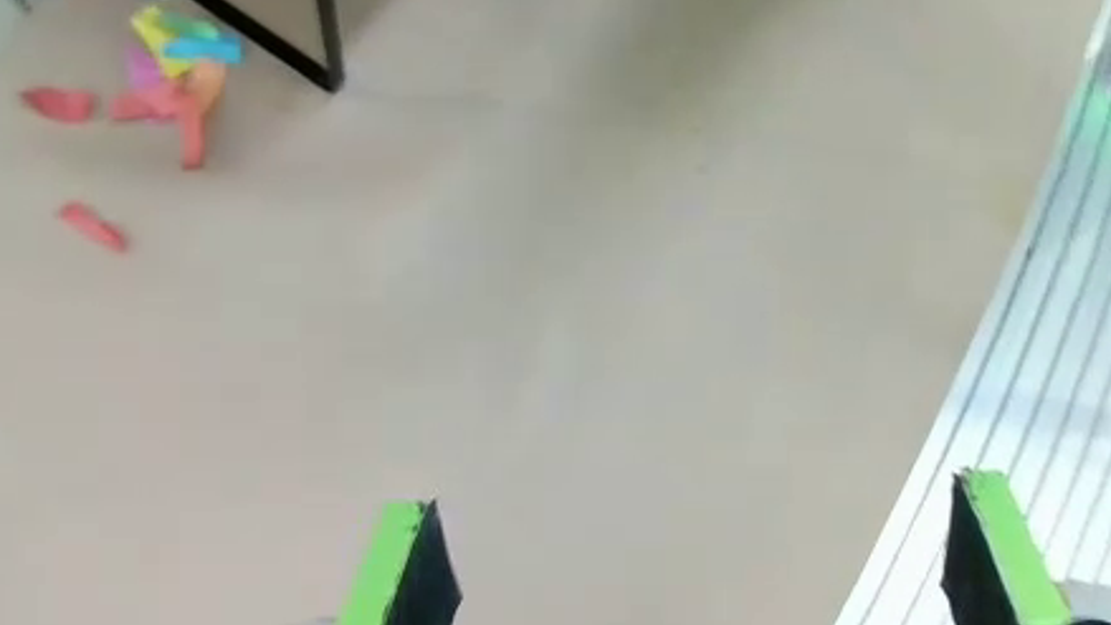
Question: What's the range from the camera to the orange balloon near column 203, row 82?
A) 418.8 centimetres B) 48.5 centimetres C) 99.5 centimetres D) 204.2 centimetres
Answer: B

